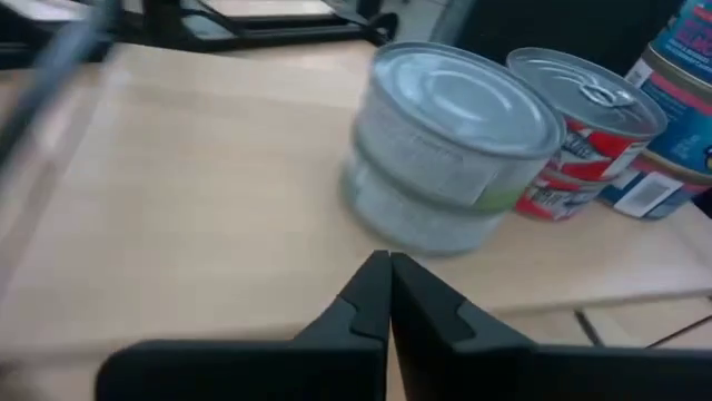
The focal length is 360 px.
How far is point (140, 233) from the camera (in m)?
0.14
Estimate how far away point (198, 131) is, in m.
0.18
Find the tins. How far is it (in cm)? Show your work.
Pixel: (456, 145)
Opposite edges: (364, 97), (547, 159)
Size in the image = √((547 − 364)² + (159 − 97)²) = 193 px
Actual size ≈ 7.5 cm
Depth = focal length × actual size / size in the image = 360 × 7.5 / 193 = 14.0 cm
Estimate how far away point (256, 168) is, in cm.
17.2
